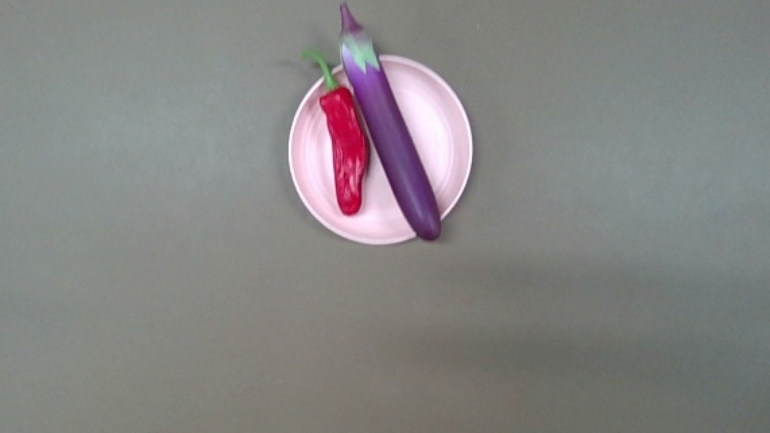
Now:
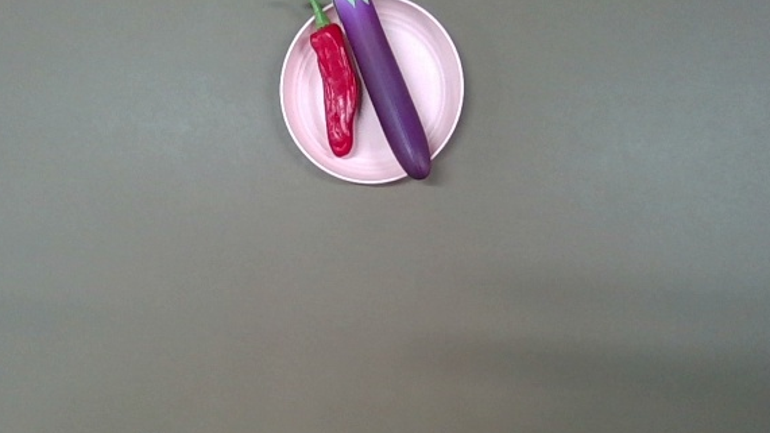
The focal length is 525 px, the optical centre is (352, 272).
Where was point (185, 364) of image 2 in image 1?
[188, 420]
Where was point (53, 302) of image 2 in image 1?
[52, 357]
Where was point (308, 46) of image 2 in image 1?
[316, 107]
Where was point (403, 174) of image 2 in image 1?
[412, 234]
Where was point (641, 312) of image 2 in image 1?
[643, 368]
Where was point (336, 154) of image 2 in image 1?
[344, 213]
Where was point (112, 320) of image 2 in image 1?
[113, 375]
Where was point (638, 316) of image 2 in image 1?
[641, 372]
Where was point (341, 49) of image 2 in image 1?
[351, 111]
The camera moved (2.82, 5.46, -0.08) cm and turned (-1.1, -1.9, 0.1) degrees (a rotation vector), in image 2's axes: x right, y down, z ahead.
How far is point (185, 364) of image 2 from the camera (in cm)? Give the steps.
Match in image 1: (188, 420)
Lens distortion: small
Corrected for the turn = (188, 420) rotated by (1.1, 1.9, -0.1) degrees = (208, 408)
Shift in y = 408 − 364 = 44 px
Pixels from centre = 408 − 272 = 136 px
Depth = (focal length × move down − pixels from centre × move ahead) ÷ shift = (525 × 5.46 − 136 × (-0.08)) ÷ 44 = (2866.5 − (-10.88)) ÷ 44 = 2877.38 ÷ 44 = 65.4 cm
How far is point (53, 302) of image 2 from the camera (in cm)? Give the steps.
Match in image 1: (52, 357)
Lens distortion: small
Corrected for the turn = (52, 357) rotated by (1.1, 1.9, -0.1) degrees = (76, 346)
Shift in y = 346 − 302 = 44 px
Pixels from centre = 346 − 272 = 74 px
Depth = (focal length × move down − pixels from centre × move ahead) ÷ shift = (525 × 5.46 − 74 × (-0.08)) ÷ 44 = (2866.5 − (-5.92)) ÷ 44 = 2872.42 ÷ 44 = 65.3 cm
